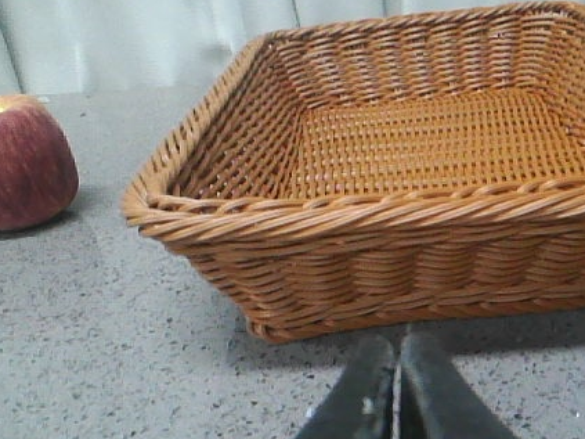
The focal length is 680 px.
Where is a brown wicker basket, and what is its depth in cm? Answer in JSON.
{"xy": [473, 237], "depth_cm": 22.2}
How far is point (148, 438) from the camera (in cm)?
22.3
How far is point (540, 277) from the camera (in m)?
0.250
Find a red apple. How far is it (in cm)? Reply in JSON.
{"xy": [7, 164], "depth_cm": 34.9}
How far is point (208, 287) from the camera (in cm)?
30.7
